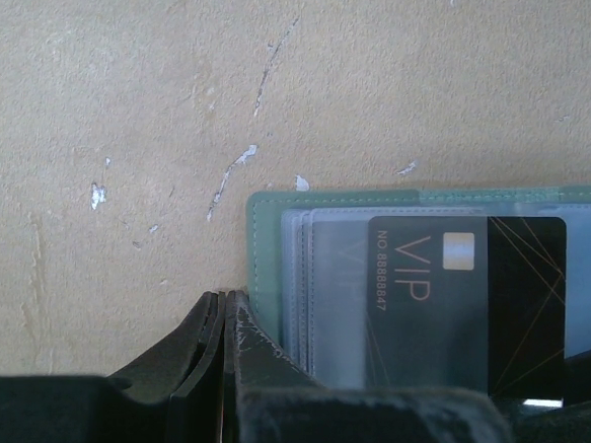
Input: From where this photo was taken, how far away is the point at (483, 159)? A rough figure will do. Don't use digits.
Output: sixteen centimetres
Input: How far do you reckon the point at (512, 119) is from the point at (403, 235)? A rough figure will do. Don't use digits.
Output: six centimetres
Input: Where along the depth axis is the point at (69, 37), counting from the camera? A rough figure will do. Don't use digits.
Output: fourteen centimetres
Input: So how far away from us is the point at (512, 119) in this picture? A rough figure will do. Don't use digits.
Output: sixteen centimetres
